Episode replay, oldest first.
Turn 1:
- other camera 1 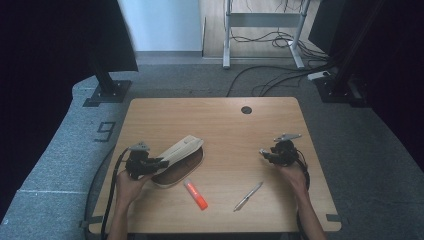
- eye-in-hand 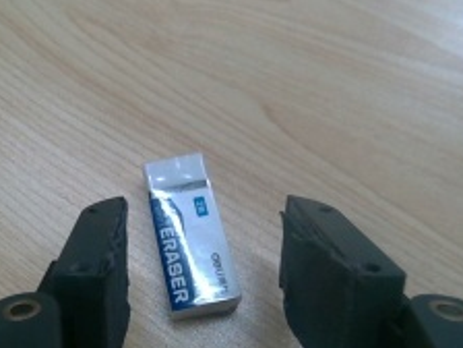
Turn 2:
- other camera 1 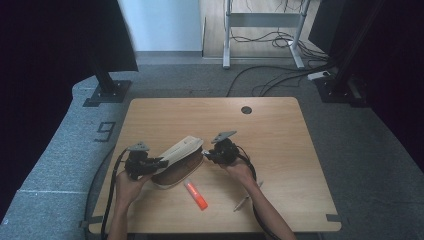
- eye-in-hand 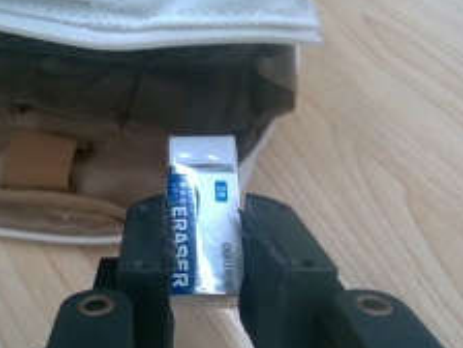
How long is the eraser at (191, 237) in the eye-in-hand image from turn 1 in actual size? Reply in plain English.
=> around 1.7 inches
